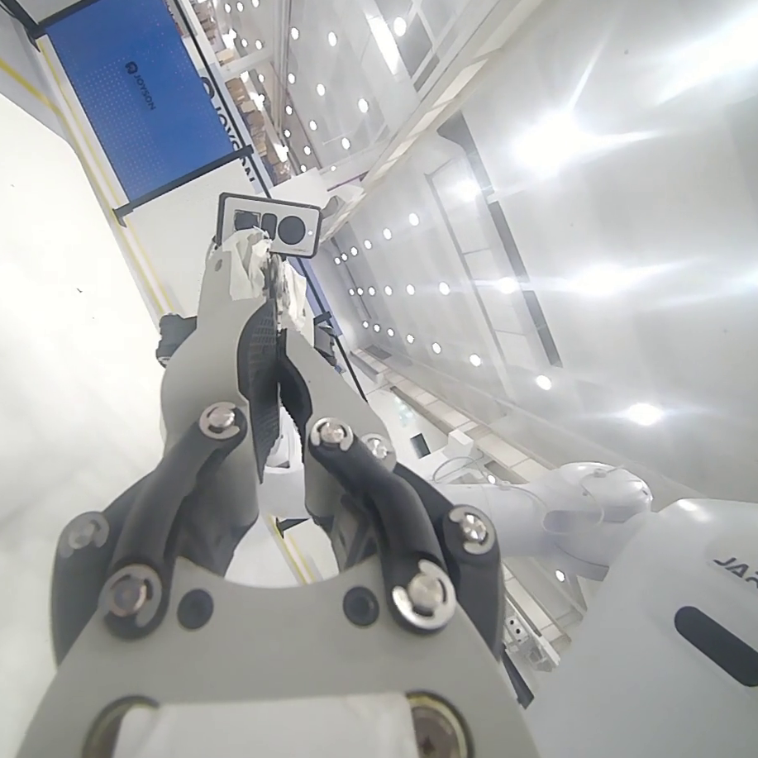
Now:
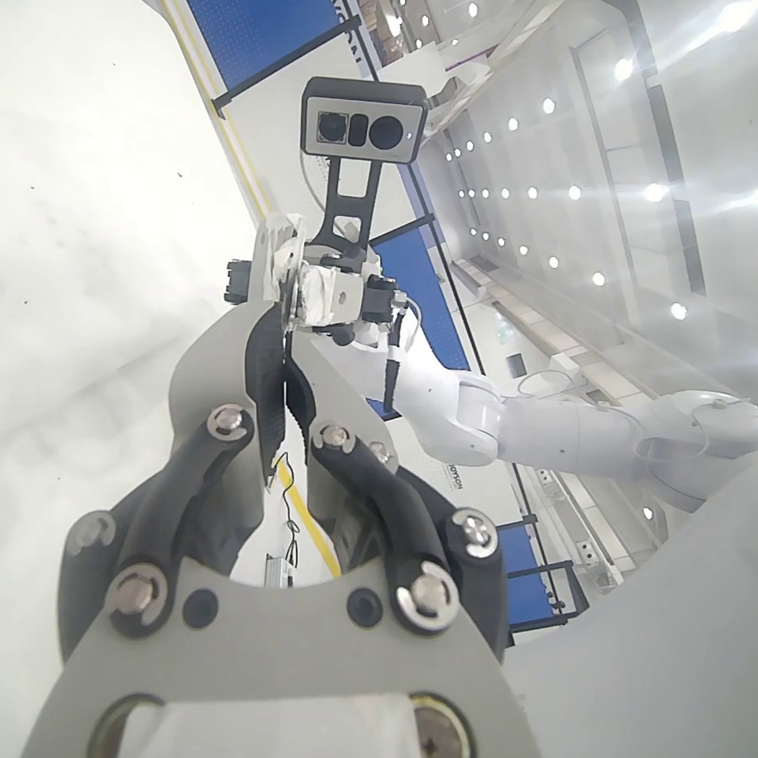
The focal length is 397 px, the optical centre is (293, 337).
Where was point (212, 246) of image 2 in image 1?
[114, 355]
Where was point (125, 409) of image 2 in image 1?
[10, 566]
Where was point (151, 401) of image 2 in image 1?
[44, 549]
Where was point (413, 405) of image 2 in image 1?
hidden
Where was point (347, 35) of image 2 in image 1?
[241, 159]
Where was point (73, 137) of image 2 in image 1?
out of view
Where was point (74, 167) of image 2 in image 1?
out of view
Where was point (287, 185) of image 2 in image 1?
[190, 288]
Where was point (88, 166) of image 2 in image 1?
out of view
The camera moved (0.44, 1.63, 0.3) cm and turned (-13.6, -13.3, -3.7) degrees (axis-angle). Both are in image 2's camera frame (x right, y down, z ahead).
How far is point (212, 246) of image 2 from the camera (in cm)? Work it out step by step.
Same point in image 1: (114, 355)
Lens distortion: small
Without the rotation = (114, 355) rotated by (13.6, 13.3, 3.7) degrees = (216, 253)
Disparity in y = 253 - 246 = 7 px, too small to triangulate
Depth by eye ≈ 53.7 cm
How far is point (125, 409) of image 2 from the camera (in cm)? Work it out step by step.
Same point in image 1: (10, 566)
Lens distortion: too large to triangulate
Depth by eye ≈ 29.8 cm
